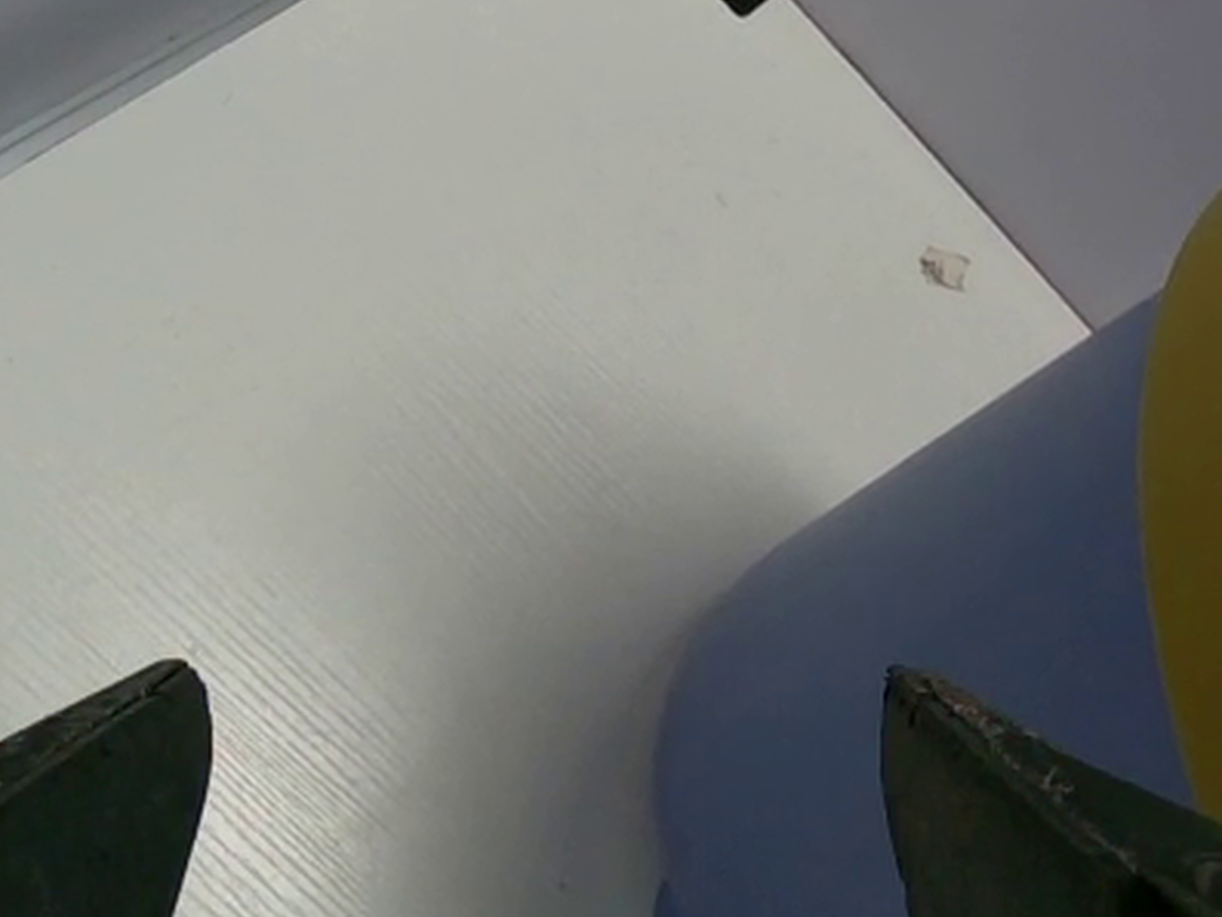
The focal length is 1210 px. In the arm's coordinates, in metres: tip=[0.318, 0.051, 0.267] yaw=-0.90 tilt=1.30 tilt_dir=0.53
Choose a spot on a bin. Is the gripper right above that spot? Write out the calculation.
Bin: at (1069, 558)
Spot straight below the gripper: (186, 889)
Error right in the image ≈ 0.120 m
Error up in the image ≈ 0.047 m
Image right, in the arm's axes = (cos(yaw), sin(yaw)) = (cos(-0.90), sin(-0.90)) = (0.622, -0.783)
Image up, in the arm's axes = (-sin(yaw), cos(yaw)) = (0.783, 0.622)
Move = error right * image right + error up * image up = 0.120 * (0.622, -0.783) + 0.047 * (0.783, 0.622) = (0.111, -0.065) m
Goal = tip + move = (0.318, 0.051) + (0.111, -0.065) = (0.429, -0.014) m
Length of the move = sqrt(0.111^2 + (-0.065)^2) = 0.129 m
Lined up (within 0.02 m)? 0.129 >= 0.02, so no
